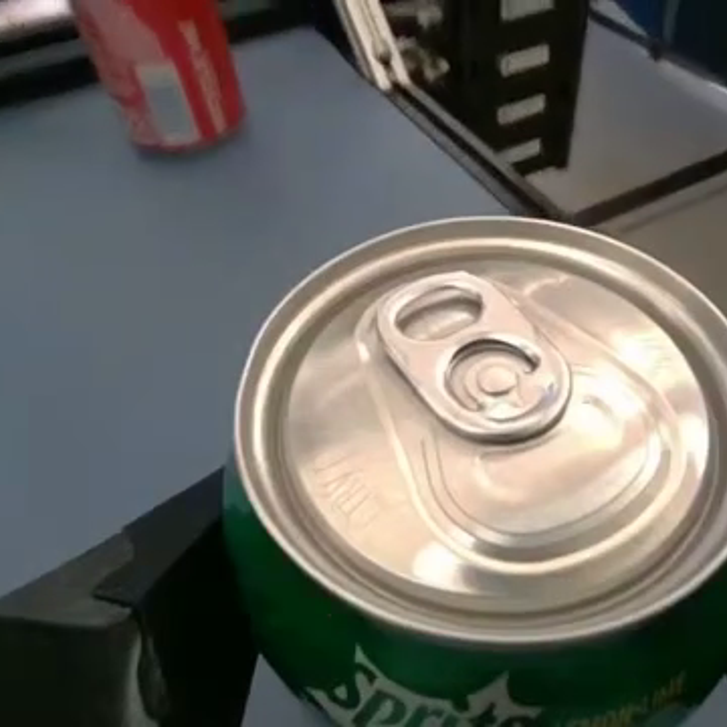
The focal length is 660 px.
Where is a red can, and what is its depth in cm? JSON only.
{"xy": [158, 39], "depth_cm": 29.1}
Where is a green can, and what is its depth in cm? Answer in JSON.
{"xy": [499, 473], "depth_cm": 6.8}
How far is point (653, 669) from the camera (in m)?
0.066
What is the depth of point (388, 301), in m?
0.081
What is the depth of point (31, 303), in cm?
25.9
